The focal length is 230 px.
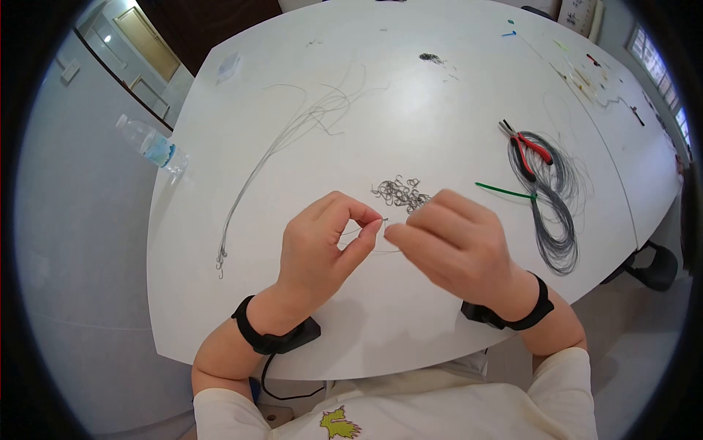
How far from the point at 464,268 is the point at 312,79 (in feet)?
1.495

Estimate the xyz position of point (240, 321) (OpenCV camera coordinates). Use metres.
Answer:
(-0.127, 0.112, 0.203)

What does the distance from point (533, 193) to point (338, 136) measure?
1.086 feet

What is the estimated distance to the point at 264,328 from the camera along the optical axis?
19.6 cm

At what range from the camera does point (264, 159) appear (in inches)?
14.18

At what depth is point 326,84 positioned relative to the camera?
392 millimetres

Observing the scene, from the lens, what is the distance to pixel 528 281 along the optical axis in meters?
0.162

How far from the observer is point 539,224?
266 mm

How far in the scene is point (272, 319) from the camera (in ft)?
0.644

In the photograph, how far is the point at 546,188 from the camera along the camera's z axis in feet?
0.906

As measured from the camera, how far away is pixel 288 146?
1.171 feet

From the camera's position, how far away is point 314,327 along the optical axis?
263mm

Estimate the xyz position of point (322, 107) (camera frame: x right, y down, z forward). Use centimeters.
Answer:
(-6.2, -20.6, 37.3)

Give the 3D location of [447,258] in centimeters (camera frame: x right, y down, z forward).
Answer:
(5.9, 2.5, 13.6)
